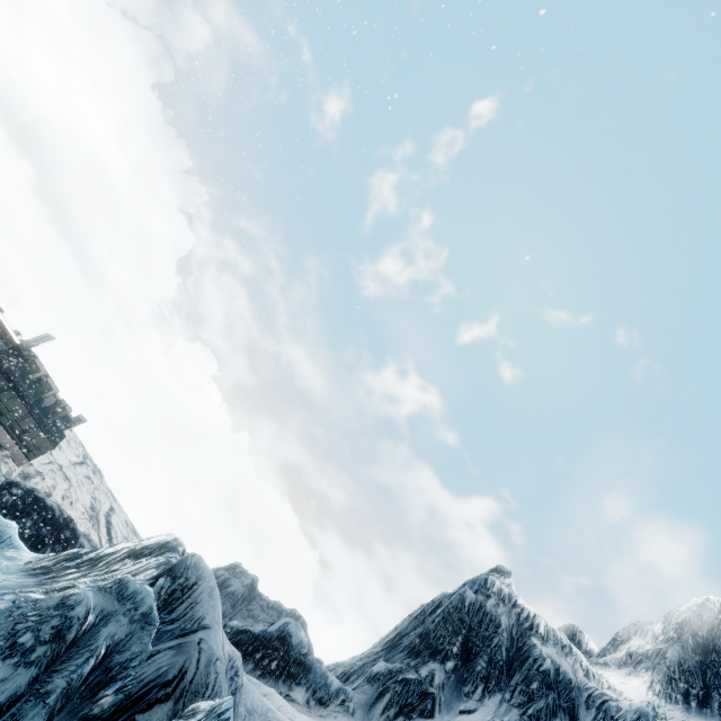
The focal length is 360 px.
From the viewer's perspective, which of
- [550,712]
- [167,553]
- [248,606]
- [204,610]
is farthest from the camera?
[248,606]

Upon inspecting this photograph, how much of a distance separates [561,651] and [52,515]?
29.3m

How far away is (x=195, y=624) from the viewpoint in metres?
5.53

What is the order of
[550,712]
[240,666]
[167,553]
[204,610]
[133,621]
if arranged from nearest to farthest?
[133,621] < [204,610] < [167,553] < [240,666] < [550,712]

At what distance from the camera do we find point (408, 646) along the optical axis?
18.3 meters

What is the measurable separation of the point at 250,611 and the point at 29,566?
36082 mm

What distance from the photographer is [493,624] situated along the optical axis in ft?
63.0

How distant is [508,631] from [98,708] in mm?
21813

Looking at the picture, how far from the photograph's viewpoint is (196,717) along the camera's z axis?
395cm

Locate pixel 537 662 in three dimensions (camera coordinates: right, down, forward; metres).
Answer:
(8.57, 14.62, 17.42)

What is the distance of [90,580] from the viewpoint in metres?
5.26

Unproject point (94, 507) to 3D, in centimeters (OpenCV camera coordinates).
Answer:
(-3282, 1811, 4441)

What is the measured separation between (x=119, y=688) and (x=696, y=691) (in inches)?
1126

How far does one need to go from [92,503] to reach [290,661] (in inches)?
1705

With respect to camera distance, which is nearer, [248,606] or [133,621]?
[133,621]

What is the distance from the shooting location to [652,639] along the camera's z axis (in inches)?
960

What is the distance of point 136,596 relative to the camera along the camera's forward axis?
4996 millimetres

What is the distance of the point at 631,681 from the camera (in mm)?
19844

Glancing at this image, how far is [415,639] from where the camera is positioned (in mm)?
18531

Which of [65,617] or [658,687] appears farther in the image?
[658,687]

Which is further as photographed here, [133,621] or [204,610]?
[204,610]

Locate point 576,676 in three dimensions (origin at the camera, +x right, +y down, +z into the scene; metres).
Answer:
(11.12, 16.28, 18.58)

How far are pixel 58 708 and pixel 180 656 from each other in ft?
3.91
